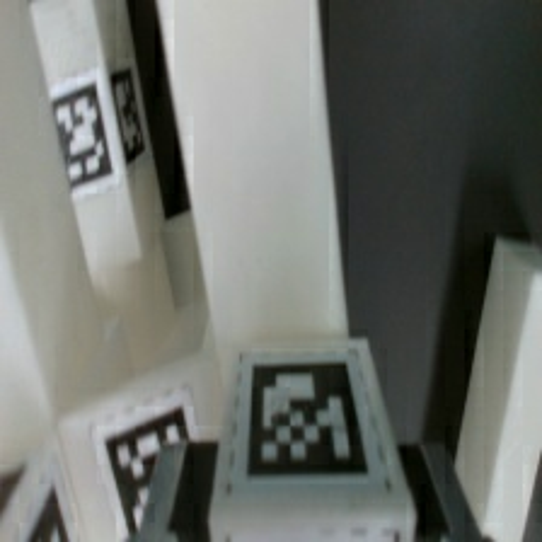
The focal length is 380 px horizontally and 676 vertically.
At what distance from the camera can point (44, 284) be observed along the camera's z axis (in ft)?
0.29

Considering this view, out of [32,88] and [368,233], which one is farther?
[368,233]

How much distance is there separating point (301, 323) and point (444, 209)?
0.13 metres

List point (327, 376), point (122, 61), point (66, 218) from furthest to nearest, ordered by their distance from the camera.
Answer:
point (122, 61) > point (66, 218) > point (327, 376)

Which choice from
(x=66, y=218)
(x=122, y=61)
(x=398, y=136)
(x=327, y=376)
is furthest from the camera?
(x=398, y=136)

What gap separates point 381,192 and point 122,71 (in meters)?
0.12

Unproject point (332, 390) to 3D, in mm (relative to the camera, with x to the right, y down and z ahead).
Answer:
(11, 13, 71)

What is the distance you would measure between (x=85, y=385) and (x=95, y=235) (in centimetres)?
5.8

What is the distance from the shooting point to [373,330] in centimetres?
19.5

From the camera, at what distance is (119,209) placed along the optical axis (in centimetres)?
14.4

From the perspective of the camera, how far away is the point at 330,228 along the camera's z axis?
0.08 m

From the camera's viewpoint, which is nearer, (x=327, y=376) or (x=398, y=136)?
(x=327, y=376)

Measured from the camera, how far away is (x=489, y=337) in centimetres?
18.7

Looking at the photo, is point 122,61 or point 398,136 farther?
point 398,136

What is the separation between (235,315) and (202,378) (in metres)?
0.01

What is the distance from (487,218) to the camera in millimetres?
186

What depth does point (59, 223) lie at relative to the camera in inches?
3.76

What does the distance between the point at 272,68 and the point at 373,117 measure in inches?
4.43

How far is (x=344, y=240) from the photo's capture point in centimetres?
18.6

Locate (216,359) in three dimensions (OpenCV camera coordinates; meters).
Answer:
(-0.013, 0.012, 0.087)

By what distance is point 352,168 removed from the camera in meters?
0.18

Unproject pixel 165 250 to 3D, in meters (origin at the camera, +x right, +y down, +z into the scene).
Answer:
(-0.049, -0.004, 0.172)
